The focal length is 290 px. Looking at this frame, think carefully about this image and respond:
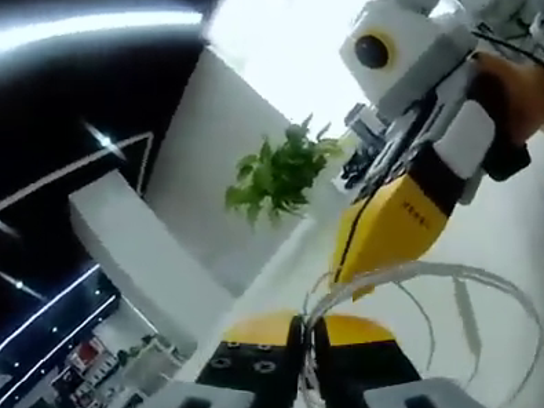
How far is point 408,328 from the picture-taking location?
211 millimetres

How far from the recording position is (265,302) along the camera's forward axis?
720 millimetres

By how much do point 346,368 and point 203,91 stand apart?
116.20 inches

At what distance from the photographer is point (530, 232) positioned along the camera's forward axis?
15.5 centimetres

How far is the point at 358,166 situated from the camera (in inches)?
38.87

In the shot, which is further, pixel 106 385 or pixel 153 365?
pixel 106 385

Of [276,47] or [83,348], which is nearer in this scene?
[276,47]

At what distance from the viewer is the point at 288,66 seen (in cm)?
223.0

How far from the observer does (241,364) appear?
74mm

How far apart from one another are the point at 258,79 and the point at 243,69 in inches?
7.13

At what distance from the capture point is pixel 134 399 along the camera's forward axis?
61.14 inches

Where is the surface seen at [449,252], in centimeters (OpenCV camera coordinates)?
(16.8, 5.1, 23.9)

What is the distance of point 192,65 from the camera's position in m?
2.68

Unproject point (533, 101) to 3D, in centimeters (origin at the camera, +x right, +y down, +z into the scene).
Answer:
(16.6, -6.2, 12.1)

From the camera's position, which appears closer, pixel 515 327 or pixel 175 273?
pixel 515 327

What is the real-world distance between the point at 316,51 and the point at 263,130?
842 millimetres

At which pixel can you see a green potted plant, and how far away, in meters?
(280, 172), 0.891 meters

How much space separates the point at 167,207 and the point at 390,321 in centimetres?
368.5

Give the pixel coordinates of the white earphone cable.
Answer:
(467, 313)
